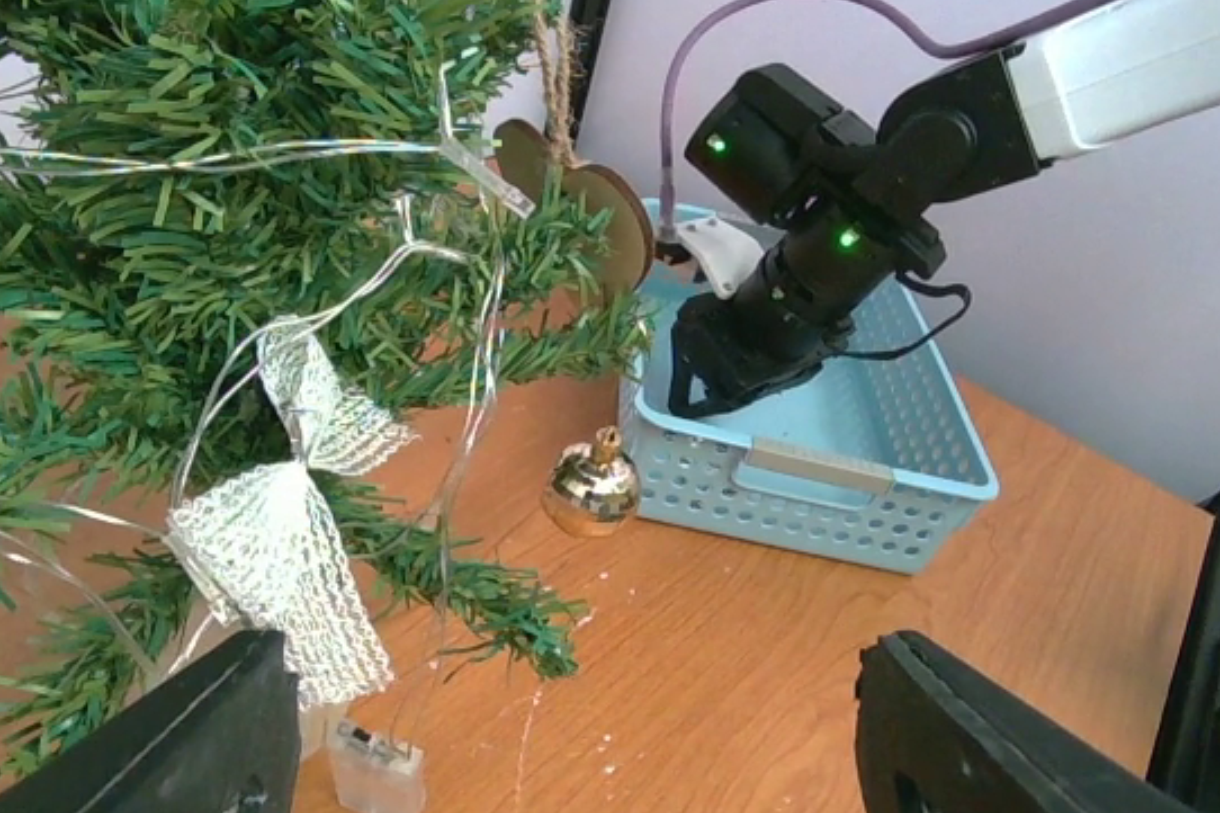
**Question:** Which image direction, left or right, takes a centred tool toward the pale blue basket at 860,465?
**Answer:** right

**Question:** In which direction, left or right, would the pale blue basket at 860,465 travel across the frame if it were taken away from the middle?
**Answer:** right

